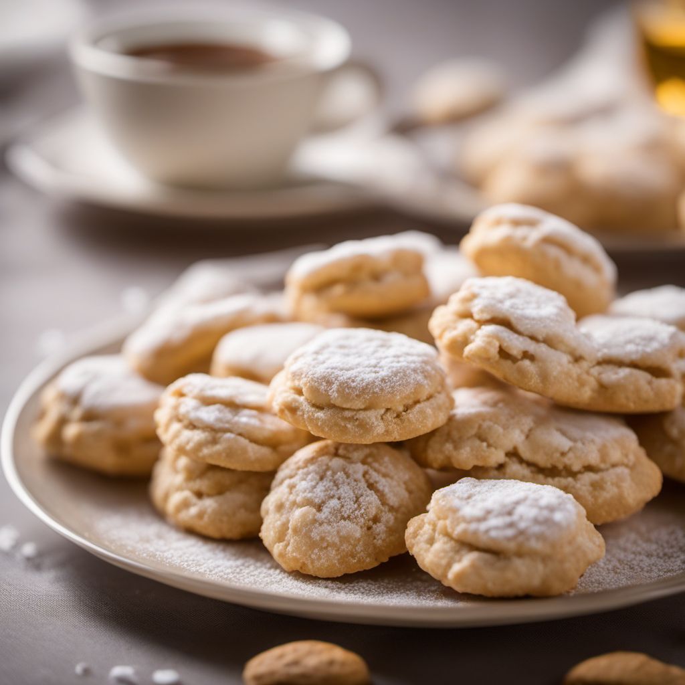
**Question:** Which is the more faraway one, the white saucer @ x=122, y=187 or the powdered sugar dusted cookie @ x=544, y=451?
1. the white saucer
2. the powdered sugar dusted cookie
**Answer:** 1. the white saucer

**Question:** camera to the white teacup @ x=208, y=101 distance pls
1. 0.475 meters
2. 0.319 meters
**Answer:** 1. 0.475 meters

**Question:** Find the distance between the teacup handle @ x=347, y=96 and the camera.
1. 0.547 meters
2. 1.037 meters
3. 0.289 meters
**Answer:** 1. 0.547 meters

**Question:** How far away does the surface at x=444, y=530 sit from the point where this was shot?
1. 0.316 meters
2. 0.218 meters
**Answer:** 1. 0.316 meters

**Question:** Which lies at a shorter distance from the camera: the surface at x=486, y=434 or the surface at x=298, y=188?
1. the surface at x=486, y=434
2. the surface at x=298, y=188
**Answer:** 1. the surface at x=486, y=434

